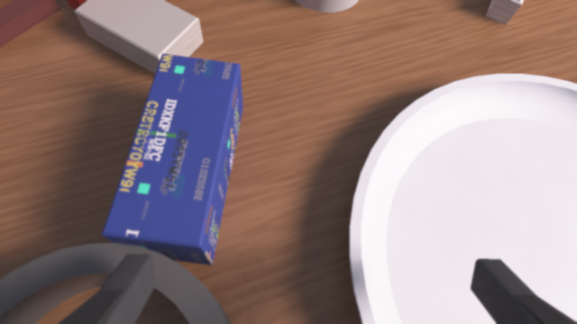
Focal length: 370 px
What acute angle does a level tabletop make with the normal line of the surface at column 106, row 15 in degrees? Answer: Around 90°
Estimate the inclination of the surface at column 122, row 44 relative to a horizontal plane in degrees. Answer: Around 90°
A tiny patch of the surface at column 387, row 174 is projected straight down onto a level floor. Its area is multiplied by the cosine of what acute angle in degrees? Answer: Around 30°
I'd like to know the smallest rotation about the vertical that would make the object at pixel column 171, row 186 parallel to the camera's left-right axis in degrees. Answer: Around 84°
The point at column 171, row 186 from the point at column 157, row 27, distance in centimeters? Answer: Around 9.4 centimeters
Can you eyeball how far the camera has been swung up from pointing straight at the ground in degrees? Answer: Around 26°
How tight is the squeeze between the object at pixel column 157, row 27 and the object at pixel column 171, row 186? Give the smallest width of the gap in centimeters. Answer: Around 1.3 centimeters
